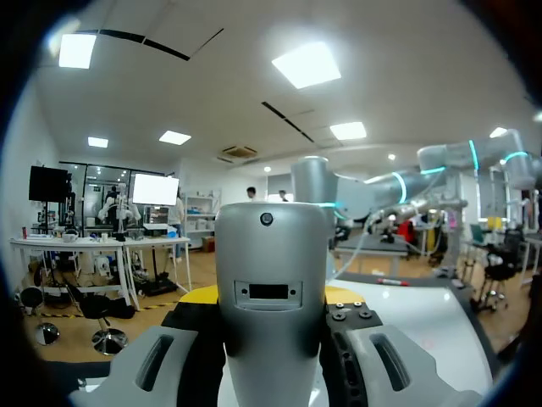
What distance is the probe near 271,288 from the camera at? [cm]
Close to 7.0 cm.
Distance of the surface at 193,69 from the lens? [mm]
Roughly 1434 mm from the viewpoint.
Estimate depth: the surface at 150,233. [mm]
It's 1767 mm away.
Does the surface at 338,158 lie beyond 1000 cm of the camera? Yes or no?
no
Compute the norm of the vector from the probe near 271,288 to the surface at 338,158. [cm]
Roughly 487.6 cm in a straight line.
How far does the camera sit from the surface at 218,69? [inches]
Around 60.5 in.
